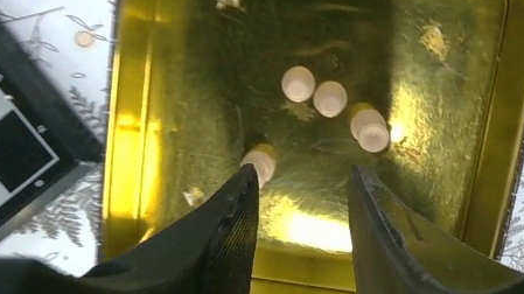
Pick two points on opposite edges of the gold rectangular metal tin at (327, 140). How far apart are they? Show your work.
Actual size ~ 17.4 cm
Edge pixels: (110, 110), (517, 167)
Apparent size = sqrt((517 - 110)**2 + (167 - 110)**2) = 411 px
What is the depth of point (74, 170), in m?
0.250
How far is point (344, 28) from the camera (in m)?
0.246
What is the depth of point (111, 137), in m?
0.212
